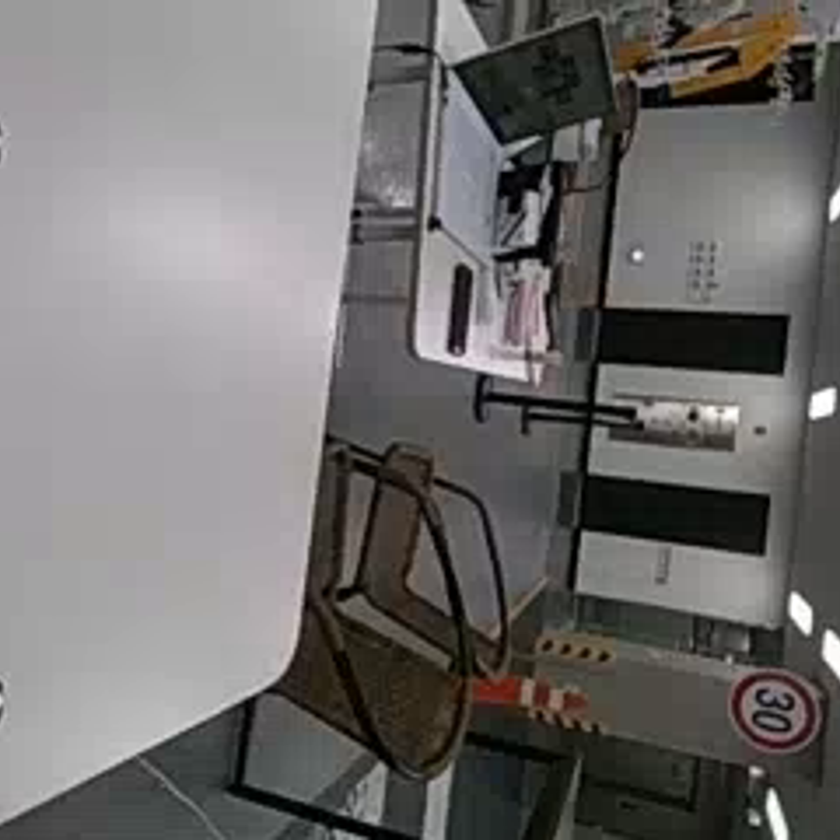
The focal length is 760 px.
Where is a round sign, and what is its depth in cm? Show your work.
Pixel: (771, 701)
Opposite edges: (734, 720), (817, 703)
Size in the image = sqrt((817 - 734)^2 + (720 - 703)^2) = 85 px
Actual size ≈ 42.9 cm
Depth = focal length * actual size / size in the image = 760 * 42.9 / 85 = 383.6 cm
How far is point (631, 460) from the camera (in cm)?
968.4
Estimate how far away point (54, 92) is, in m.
0.337
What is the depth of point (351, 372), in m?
2.790
